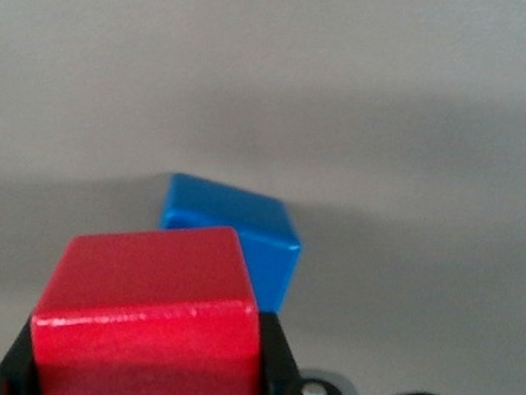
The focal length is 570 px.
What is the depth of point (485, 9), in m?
0.229
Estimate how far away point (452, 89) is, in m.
0.236
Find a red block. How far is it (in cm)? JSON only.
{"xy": [144, 325], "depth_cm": 12.5}
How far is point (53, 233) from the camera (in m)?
0.251
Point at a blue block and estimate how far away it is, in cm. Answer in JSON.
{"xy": [197, 201], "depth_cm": 21.7}
